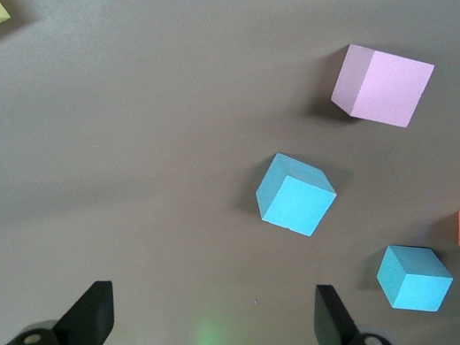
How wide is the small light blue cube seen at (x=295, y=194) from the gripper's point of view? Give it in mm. Approx. 81 millimeters
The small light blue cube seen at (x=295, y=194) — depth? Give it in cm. Approx. 35.7 centimeters
